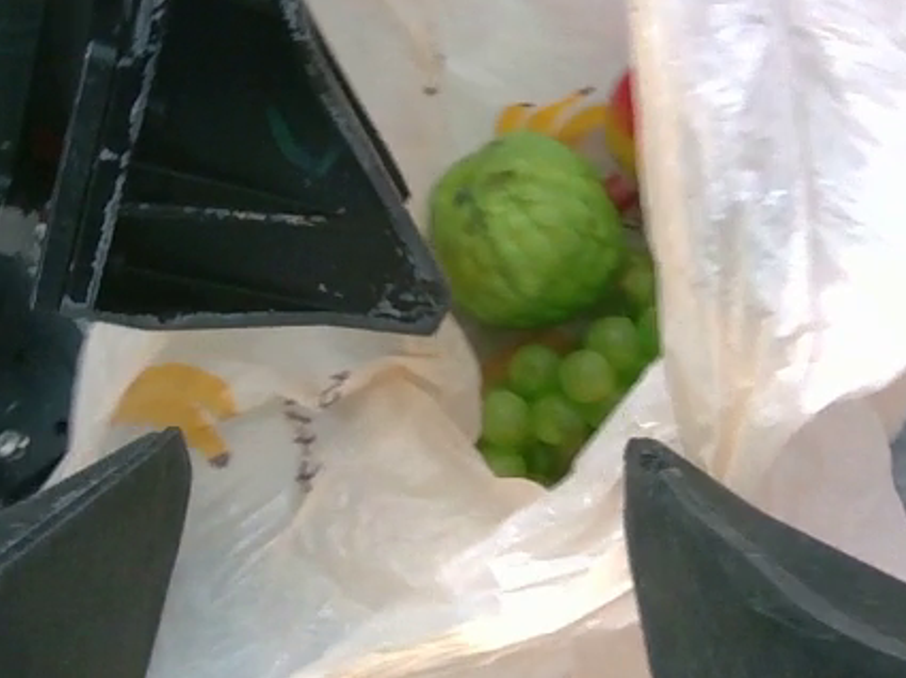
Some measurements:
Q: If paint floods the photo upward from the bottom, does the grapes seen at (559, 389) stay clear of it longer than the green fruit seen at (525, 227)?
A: No.
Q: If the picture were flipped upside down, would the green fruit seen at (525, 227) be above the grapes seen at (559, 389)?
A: No.
